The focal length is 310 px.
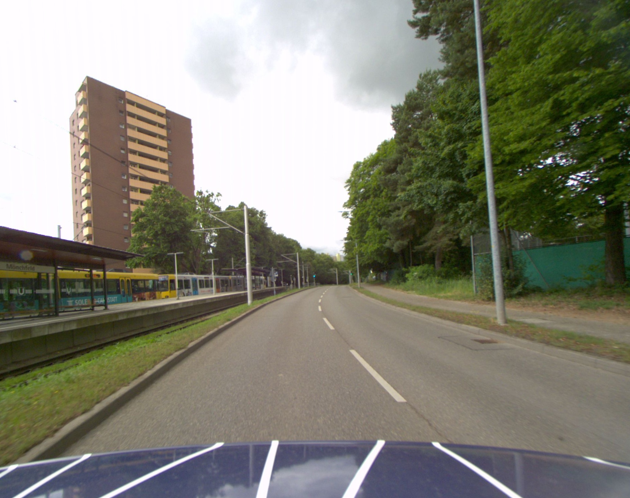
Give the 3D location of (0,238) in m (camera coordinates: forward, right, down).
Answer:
(9.18, -10.41, -0.40)

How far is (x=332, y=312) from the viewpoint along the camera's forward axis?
15.3 m

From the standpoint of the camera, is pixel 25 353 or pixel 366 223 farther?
pixel 366 223

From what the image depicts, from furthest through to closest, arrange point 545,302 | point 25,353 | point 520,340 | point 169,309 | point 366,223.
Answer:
point 366,223 → point 169,309 → point 545,302 → point 25,353 → point 520,340

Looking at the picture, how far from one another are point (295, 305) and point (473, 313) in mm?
10430

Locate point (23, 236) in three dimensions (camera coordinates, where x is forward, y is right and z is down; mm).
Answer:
(9415, -9796, -449)

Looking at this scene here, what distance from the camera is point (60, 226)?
2148 centimetres

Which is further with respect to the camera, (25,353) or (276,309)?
(276,309)

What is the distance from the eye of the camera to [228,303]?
30506 mm

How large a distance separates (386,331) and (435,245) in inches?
744

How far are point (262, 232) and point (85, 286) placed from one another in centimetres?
5999

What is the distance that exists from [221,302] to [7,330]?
2000cm

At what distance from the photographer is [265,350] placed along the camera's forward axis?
7383 millimetres

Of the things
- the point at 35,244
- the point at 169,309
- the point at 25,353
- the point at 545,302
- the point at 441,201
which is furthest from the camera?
the point at 169,309

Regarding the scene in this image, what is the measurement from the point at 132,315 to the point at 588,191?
16.5m

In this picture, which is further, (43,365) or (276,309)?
(276,309)

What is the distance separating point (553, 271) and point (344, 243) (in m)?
36.1

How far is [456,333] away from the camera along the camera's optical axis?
929 cm

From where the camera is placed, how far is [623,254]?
40.8 ft

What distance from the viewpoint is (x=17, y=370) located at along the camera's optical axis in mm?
7671

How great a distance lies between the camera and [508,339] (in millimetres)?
7599

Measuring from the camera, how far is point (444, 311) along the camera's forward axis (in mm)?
12954

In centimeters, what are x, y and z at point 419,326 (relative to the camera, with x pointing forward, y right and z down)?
(1070, 337, 259)
